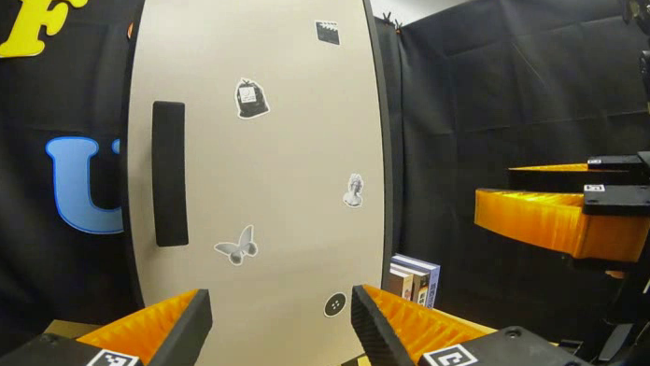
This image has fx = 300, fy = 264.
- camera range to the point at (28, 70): 49.2 centimetres
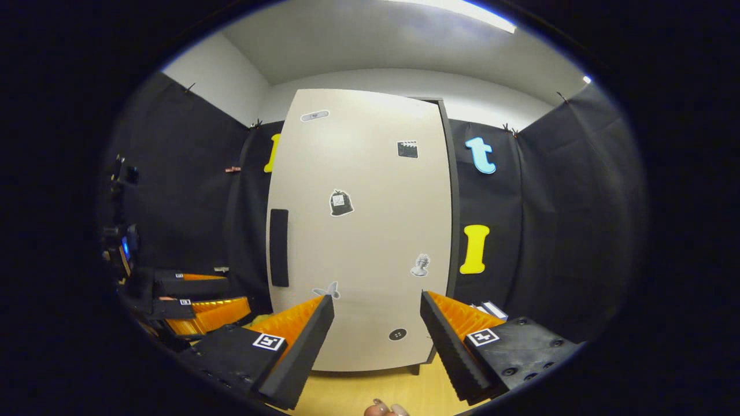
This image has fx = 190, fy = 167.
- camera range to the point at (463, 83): 120.0 centimetres
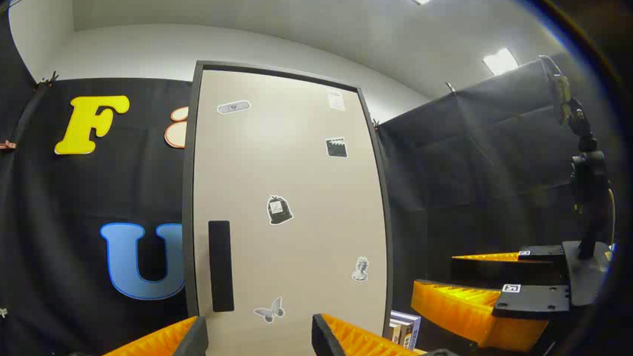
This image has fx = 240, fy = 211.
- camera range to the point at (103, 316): 43.9 centimetres
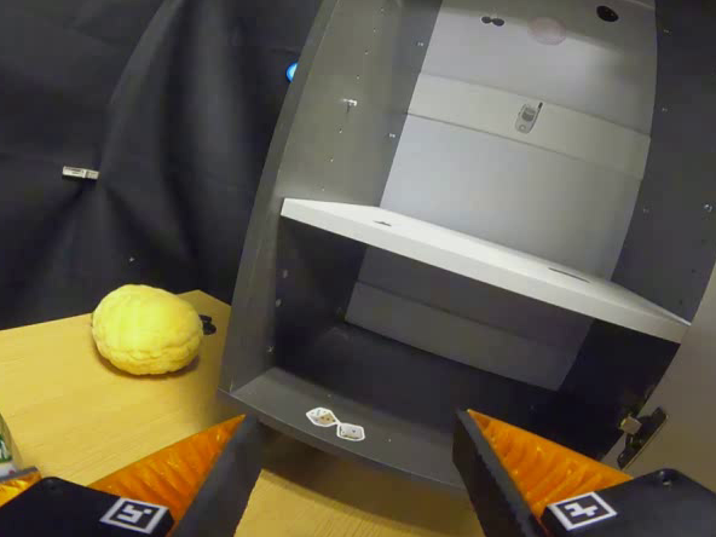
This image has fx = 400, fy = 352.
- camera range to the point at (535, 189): 47.0 centimetres
